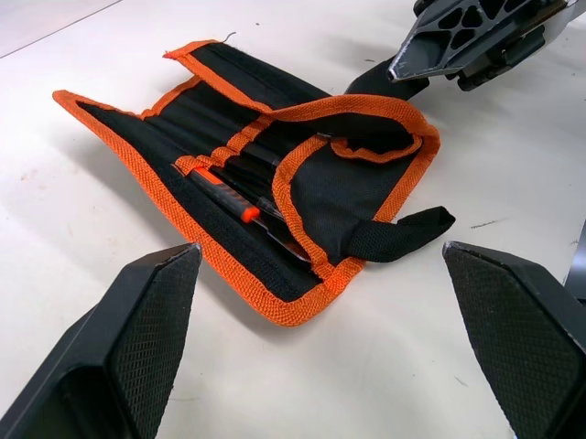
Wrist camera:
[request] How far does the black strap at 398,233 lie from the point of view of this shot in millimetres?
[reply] 170 mm.
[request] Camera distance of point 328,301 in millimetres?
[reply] 152 mm.
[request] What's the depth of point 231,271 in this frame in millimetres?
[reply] 148 mm.
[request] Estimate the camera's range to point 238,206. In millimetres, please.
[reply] 171 mm.
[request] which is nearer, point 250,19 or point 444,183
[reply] Point 444,183.
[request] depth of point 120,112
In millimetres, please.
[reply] 200 mm.
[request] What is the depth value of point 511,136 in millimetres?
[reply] 208 mm.
